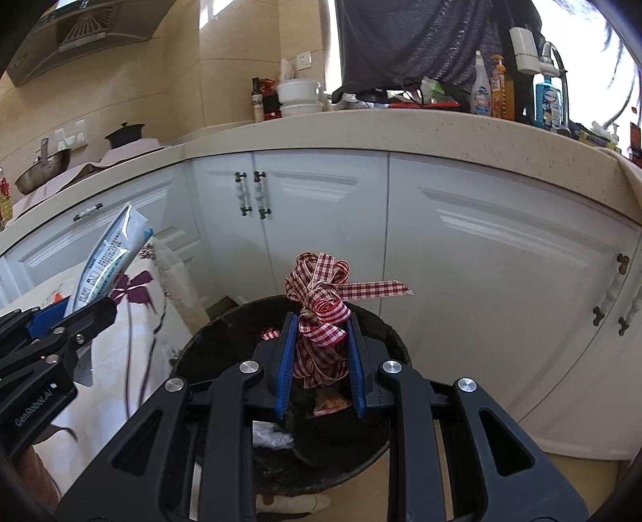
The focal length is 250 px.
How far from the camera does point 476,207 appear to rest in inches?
11.28

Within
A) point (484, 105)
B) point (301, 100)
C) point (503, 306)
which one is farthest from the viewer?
point (301, 100)

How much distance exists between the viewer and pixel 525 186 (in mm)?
223

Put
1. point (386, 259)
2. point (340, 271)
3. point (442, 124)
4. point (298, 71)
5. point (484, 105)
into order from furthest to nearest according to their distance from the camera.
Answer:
1. point (298, 71)
2. point (484, 105)
3. point (386, 259)
4. point (442, 124)
5. point (340, 271)

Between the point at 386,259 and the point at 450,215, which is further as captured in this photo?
the point at 386,259

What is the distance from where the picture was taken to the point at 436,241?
1.157 ft

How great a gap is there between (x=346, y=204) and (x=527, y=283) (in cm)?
33.3

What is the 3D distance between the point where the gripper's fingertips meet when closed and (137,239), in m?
0.143

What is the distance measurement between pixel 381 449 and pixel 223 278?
38.25 inches

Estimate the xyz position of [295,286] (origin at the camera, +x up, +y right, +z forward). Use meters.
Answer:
(-0.016, -0.015, 0.138)

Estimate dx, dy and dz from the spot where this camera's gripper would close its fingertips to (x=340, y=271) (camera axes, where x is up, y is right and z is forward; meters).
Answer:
(0.029, 0.009, 0.013)

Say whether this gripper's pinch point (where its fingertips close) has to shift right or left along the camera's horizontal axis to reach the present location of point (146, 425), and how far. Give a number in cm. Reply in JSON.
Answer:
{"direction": "left", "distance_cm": 5.0}

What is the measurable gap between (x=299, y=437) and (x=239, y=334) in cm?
16.8

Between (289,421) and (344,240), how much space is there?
0.332 m

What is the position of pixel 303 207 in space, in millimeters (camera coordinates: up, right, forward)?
(108, -40, 508)

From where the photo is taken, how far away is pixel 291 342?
9.4cm

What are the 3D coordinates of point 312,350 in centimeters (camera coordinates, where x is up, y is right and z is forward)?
(-4.1, -0.4, 10.6)

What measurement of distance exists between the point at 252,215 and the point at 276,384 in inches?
23.95

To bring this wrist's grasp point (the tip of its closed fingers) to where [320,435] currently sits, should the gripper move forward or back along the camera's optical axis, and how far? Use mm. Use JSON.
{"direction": "forward", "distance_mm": 139}

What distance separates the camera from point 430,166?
0.303 meters

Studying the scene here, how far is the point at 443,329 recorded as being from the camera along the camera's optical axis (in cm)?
40.8

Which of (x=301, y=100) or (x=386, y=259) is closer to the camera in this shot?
(x=386, y=259)

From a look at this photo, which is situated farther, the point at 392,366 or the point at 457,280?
the point at 457,280

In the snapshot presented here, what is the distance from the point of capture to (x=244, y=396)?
6.3cm

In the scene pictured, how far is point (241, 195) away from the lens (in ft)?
1.942

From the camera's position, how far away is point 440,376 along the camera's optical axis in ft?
1.493

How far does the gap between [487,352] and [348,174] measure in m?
0.410
